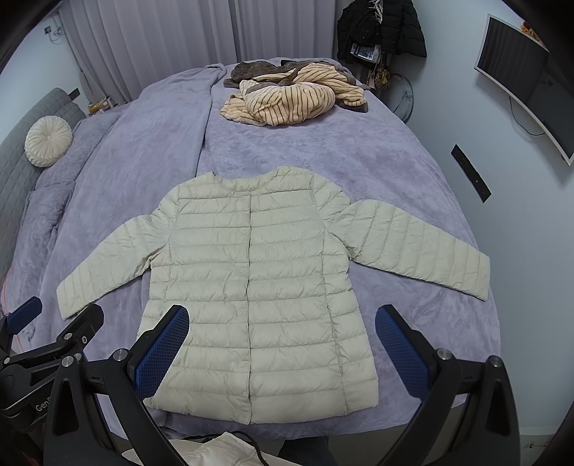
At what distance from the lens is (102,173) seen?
2.051ft

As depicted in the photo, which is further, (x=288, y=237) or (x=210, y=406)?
(x=288, y=237)

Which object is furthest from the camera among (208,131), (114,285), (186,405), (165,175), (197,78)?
(197,78)

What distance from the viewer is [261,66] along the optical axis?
786mm

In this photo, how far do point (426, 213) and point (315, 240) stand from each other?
0.996ft

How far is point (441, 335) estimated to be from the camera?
0.326 m

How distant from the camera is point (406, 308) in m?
0.372

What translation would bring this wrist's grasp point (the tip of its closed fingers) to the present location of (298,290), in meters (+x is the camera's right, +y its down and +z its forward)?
(0.029, 0.048, 0.262)

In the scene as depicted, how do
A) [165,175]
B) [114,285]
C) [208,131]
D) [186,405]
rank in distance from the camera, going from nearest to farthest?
[186,405] → [114,285] → [165,175] → [208,131]

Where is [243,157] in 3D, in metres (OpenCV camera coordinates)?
(-0.114, -0.257, 0.604)

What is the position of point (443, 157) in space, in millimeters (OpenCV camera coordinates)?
(1191, -635, 1198)

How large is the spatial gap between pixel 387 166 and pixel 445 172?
3.860 feet

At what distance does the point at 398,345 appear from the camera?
82 millimetres

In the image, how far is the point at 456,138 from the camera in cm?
100.8

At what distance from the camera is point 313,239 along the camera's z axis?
1.468 feet

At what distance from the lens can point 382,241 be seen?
0.430 meters

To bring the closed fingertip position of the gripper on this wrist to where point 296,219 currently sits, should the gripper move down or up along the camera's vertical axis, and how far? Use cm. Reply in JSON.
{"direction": "up", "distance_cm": 9.1}

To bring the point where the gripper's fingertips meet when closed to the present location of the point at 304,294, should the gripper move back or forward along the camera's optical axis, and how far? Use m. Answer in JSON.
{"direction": "forward", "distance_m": 0.259}

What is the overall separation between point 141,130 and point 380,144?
0.944 m

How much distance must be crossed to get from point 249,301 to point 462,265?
473mm

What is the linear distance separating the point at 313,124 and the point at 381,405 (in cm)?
81.4

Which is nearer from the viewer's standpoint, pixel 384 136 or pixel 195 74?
pixel 384 136

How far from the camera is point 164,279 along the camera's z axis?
412 mm

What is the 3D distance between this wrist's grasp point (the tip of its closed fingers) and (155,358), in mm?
80

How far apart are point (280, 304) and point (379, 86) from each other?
188.2 cm

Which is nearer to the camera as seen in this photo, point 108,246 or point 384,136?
point 108,246

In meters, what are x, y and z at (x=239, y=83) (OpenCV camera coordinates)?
(-0.209, -0.796, 0.859)
